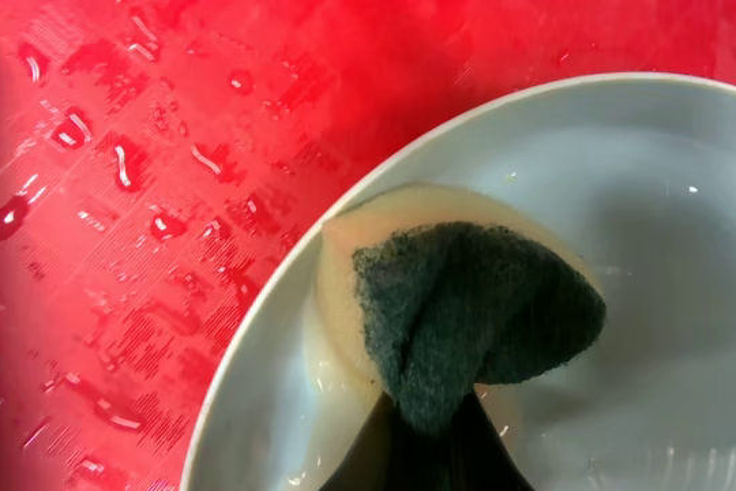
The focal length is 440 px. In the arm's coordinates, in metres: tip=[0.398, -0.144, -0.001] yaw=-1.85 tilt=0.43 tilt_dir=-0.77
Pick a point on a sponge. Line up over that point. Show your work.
Sponge: pixel (413, 304)
Where the gripper would land: (426, 402)
Error right in the picture ~ -0.005 m
Error up in the picture ~ 0.024 m
Picture right, in the arm's axes = (cos(yaw), sin(yaw)) = (cos(-1.85), sin(-1.85)) = (-0.276, -0.961)
Picture up, in the arm's axes = (-sin(yaw), cos(yaw)) = (0.961, -0.276)
Move = error right * picture right + error up * picture up = -0.005 * (-0.276, -0.961) + 0.024 * (0.961, -0.276) = (0.024, -0.002) m
New position = tip + move = (0.398, -0.144) + (0.024, -0.002) = (0.422, -0.146) m
Length of the move = sqrt(0.024**2 + (-0.002)**2) = 0.024 m
Lined up to begin with (within 0.02 m)? 0.024 >= 0.02, so no
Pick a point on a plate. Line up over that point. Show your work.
Plate: pixel (698, 190)
Where the gripper would land: (426, 402)
Error right in the picture ~ 0.068 m
Error up in the picture ~ 0.047 m
Picture right, in the arm's axes = (cos(yaw), sin(yaw)) = (cos(-1.85), sin(-1.85)) = (-0.276, -0.961)
Picture up, in the arm's axes = (-sin(yaw), cos(yaw)) = (0.961, -0.276)
Move = error right * picture right + error up * picture up = 0.068 * (-0.276, -0.961) + 0.047 * (0.961, -0.276) = (0.026, -0.078) m
New position = tip + move = (0.398, -0.144) + (0.026, -0.078) = (0.424, -0.222) m
Length of the move = sqrt(0.026**2 + (-0.078)**2) = 0.082 m
Lined up to begin with (within 0.02 m)? 0.082 >= 0.02, so no
